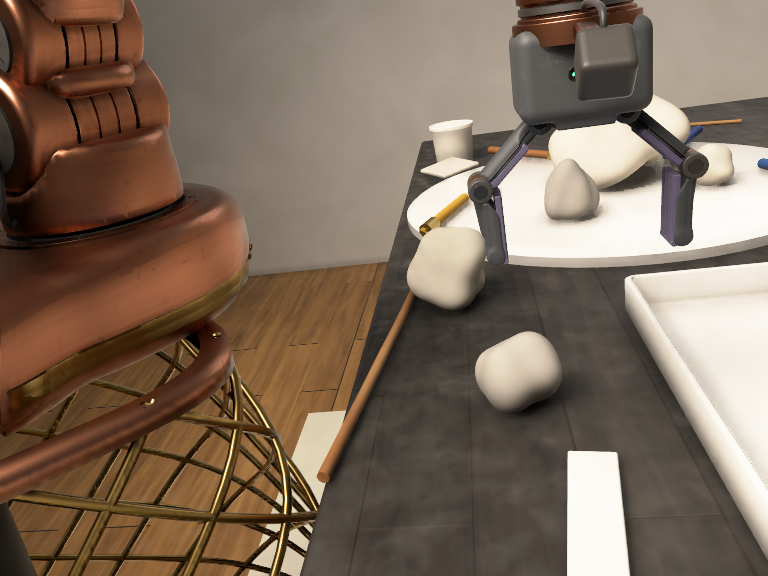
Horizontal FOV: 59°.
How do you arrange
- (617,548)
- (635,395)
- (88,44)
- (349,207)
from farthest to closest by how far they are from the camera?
(349,207)
(635,395)
(88,44)
(617,548)

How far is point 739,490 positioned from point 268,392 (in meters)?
1.959

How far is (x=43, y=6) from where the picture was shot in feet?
1.655

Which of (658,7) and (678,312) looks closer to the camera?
(678,312)

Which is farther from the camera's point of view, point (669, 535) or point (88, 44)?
point (88, 44)

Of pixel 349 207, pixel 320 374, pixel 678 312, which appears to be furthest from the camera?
pixel 349 207

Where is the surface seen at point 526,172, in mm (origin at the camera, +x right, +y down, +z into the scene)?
(306, -248, 1455)

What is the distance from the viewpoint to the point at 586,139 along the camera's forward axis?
1.248 m

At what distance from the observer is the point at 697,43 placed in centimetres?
289.8

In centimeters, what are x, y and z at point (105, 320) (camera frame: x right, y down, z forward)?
(-21.4, 2.5, 51.9)

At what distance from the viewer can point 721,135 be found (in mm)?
1626

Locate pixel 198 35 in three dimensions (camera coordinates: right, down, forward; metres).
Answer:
(-0.848, -1.154, 3.094)

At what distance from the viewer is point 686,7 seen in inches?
112.26

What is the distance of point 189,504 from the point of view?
70.91 inches

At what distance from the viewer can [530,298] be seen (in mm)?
895

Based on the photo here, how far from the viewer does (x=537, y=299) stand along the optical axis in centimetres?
88.8

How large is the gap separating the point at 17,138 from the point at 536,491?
0.492m

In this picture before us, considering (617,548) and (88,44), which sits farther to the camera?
(88,44)

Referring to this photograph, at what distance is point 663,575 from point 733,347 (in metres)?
0.328

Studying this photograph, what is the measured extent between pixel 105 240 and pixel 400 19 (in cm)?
271.0

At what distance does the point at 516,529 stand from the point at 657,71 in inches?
114.59

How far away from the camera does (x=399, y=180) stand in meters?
3.251

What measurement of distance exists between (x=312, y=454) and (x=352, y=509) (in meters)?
1.409
